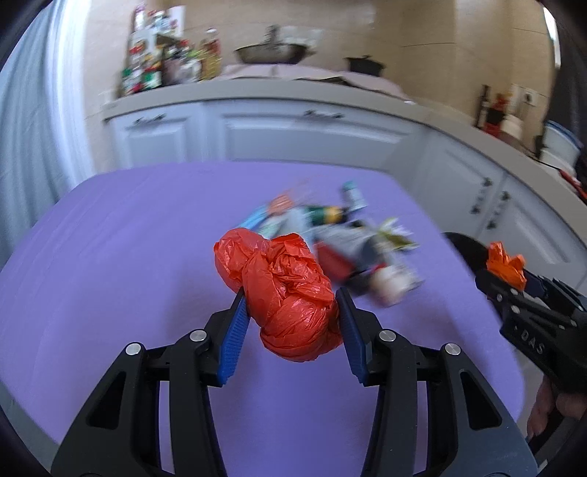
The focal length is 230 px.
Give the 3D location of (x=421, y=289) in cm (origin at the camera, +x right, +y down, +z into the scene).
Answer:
(13.6, 5.6, 21.3)

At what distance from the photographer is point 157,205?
0.297 meters

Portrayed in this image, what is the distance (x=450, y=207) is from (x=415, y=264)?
541 mm

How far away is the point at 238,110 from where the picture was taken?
2.026 ft

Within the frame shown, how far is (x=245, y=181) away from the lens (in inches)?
14.61

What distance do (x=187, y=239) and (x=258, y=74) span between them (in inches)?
26.91

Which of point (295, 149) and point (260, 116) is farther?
point (295, 149)

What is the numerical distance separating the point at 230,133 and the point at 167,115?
0.771 feet

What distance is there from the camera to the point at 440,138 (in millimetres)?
625

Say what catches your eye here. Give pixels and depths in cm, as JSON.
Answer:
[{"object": "crumpled red plastic bag", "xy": [290, 279], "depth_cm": 10.5}, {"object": "purple table", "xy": [128, 257], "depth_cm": 21.1}]

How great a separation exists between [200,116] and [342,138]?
0.475 m

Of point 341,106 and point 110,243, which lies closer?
point 110,243

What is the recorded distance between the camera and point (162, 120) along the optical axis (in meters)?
0.590

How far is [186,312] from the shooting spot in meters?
0.173

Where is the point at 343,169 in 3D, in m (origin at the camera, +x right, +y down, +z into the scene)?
(0.102, -0.142, 0.451)

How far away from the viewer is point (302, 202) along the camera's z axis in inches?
11.16

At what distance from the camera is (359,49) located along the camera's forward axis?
0.887 m

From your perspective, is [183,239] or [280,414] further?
[183,239]
